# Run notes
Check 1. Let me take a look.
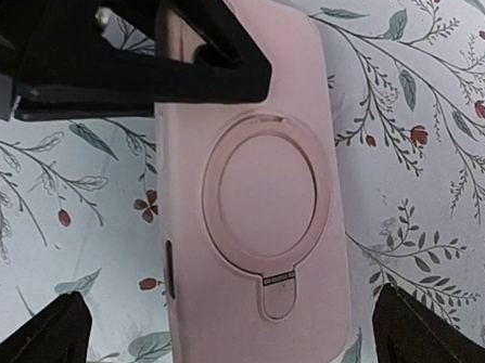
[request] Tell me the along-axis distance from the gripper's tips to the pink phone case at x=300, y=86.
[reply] About 7.5 centimetres.
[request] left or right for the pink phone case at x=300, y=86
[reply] Right.
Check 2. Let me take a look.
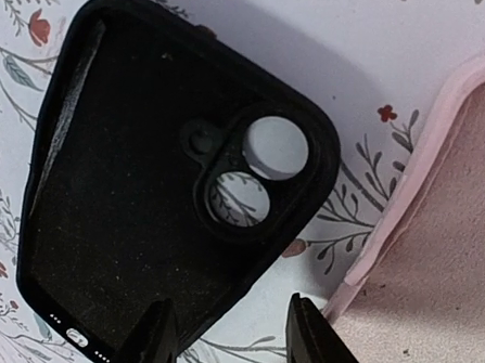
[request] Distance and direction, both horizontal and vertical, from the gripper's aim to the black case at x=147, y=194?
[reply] Left: 2.4 centimetres, up: 2.5 centimetres.
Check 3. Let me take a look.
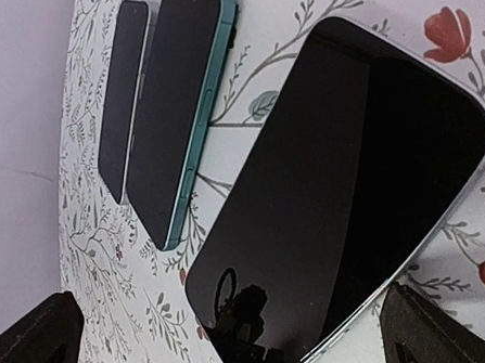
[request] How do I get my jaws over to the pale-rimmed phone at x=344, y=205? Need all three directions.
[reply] Right: 3.4 centimetres, up: 2.1 centimetres, forward: 2.3 centimetres.
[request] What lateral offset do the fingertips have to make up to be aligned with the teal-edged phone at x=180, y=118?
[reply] Left: 2.3 centimetres.
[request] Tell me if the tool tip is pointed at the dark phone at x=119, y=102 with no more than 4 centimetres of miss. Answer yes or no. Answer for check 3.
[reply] No.
